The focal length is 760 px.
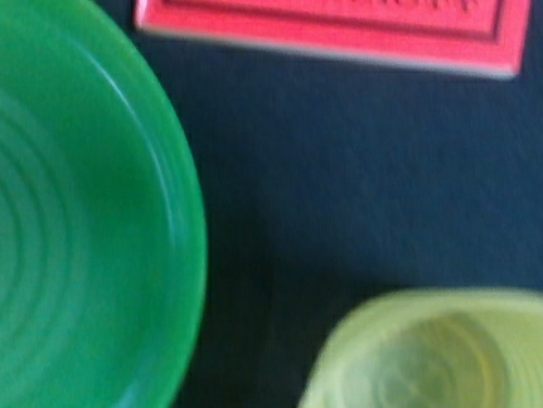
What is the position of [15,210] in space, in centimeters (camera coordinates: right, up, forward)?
(-7.5, -0.2, 22.5)

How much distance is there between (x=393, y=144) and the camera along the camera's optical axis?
0.225 metres

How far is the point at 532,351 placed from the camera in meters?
0.198

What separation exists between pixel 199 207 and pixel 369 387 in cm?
7.3

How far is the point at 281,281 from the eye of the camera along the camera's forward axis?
22.7cm

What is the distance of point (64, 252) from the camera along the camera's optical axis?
22.4 cm

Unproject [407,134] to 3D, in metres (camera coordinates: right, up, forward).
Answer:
(0.040, 0.021, 0.225)

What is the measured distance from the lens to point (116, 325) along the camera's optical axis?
222mm

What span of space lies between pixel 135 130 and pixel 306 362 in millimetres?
84

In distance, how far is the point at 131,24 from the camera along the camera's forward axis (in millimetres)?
226

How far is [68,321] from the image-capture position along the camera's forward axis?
0.736 ft

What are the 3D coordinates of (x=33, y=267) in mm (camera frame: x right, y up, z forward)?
(-70, -19, 225)

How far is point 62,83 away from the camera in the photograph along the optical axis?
222 mm

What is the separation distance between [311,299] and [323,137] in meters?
0.048

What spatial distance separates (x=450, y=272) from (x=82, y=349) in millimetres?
110

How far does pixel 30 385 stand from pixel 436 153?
5.40 inches

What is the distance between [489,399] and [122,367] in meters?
0.107

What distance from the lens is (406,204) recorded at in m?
0.226
